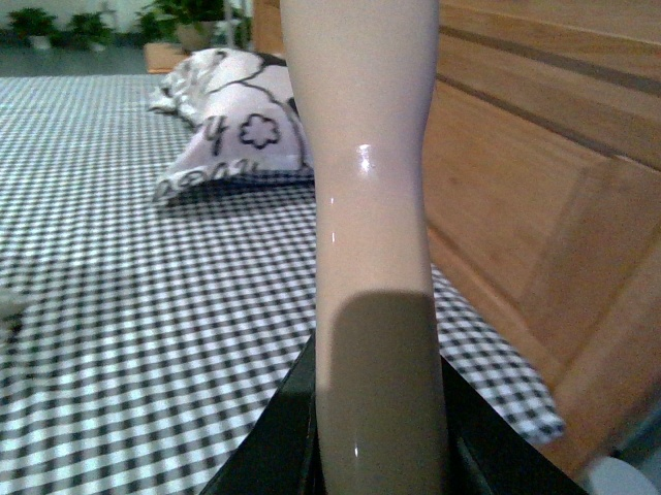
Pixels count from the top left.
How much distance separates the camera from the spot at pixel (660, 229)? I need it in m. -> 0.352 m
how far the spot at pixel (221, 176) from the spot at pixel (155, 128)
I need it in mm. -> 440 mm
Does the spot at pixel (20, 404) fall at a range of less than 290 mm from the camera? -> no
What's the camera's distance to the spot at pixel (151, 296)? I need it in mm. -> 515 mm
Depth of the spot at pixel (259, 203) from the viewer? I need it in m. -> 0.730 m
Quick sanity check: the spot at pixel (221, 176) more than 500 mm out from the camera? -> yes
